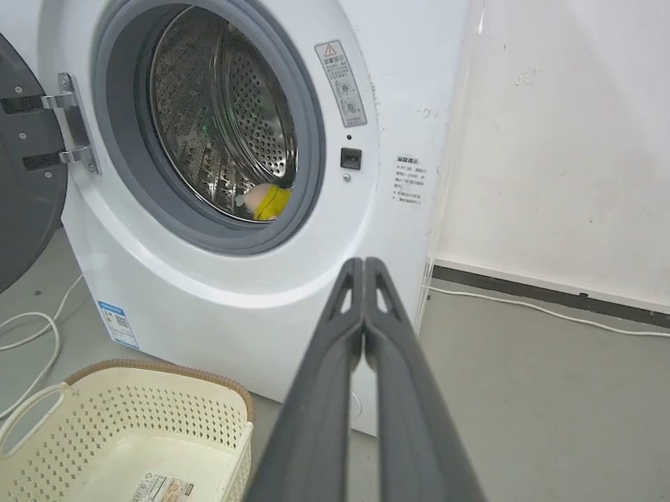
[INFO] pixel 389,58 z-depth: 0.293 m.
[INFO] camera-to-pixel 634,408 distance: 0.624 m.
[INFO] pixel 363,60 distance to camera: 0.302 m.
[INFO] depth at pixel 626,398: 0.645 m.
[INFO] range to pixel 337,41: 0.318 m.
